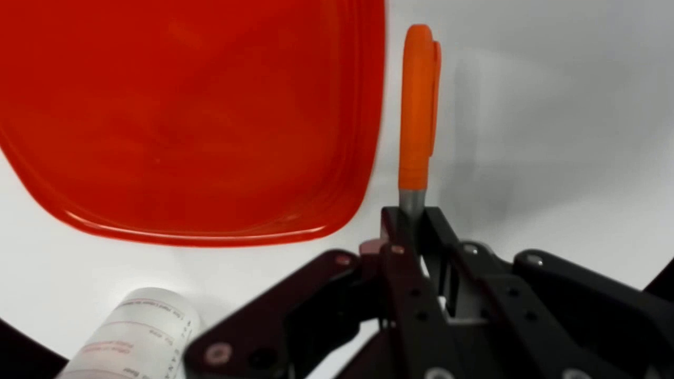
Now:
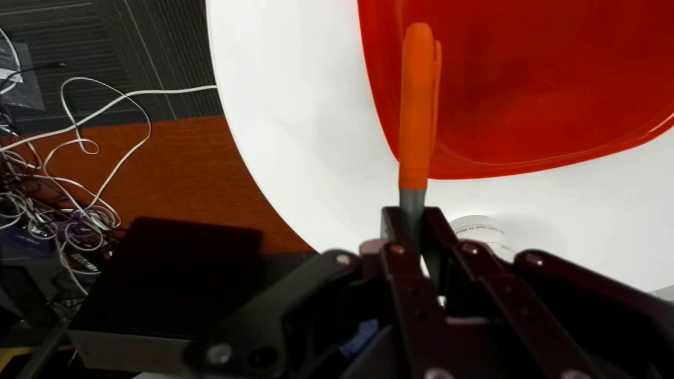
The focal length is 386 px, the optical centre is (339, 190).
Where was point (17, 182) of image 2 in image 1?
out of view
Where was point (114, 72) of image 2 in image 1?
out of view
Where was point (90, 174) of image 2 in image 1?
out of view
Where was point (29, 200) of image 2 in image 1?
out of view
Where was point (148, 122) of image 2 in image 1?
hidden
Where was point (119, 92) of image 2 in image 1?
out of view
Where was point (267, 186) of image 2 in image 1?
out of view
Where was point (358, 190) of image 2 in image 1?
[8, 224]
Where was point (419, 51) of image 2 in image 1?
moved
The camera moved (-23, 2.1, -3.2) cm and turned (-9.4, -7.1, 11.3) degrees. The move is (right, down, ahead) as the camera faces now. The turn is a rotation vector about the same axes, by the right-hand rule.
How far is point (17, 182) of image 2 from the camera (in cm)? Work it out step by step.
Same point in image 1: out of view, so can't triangulate
Depth ~ 132.4 cm
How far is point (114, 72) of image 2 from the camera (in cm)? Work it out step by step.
Same point in image 1: out of view, so can't triangulate
Depth ~ 107.7 cm
